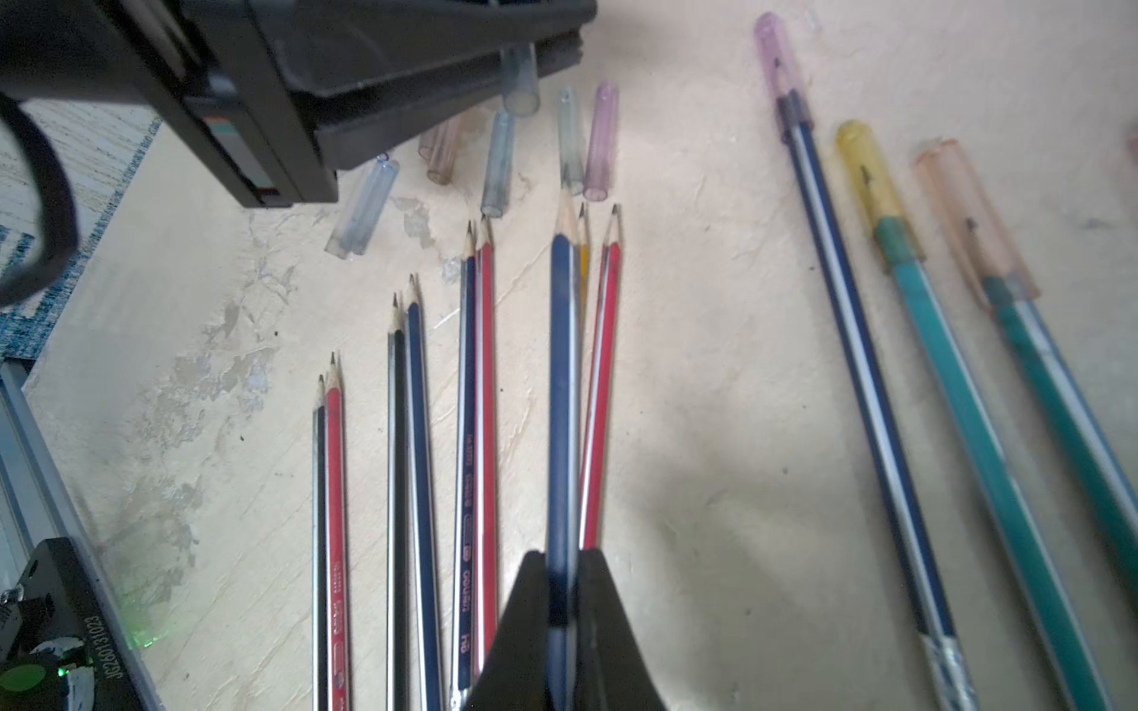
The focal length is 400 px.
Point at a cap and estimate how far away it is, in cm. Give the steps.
Pixel: (985, 253)
Opposite edges: (931, 148), (999, 280)
Apparent size = sqrt((999 - 931)^2 + (280 - 148)^2) = 148 px
True size ≈ 4.0 cm
Distance from the camera = focal length * true size / apparent size = 400 * 4.0 / 148 = 10.8 cm
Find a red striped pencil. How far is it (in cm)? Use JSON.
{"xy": [610, 258], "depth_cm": 14.8}
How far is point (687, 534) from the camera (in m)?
0.125
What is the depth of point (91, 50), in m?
0.076
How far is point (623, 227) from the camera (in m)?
0.156
